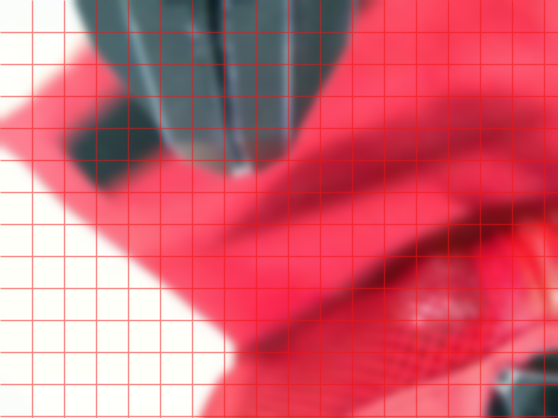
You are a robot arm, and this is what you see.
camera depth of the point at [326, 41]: 6cm.
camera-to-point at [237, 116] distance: 7cm.
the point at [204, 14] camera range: 6cm.
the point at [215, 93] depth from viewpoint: 7cm.
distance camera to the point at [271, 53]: 6cm.
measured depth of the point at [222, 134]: 8cm.
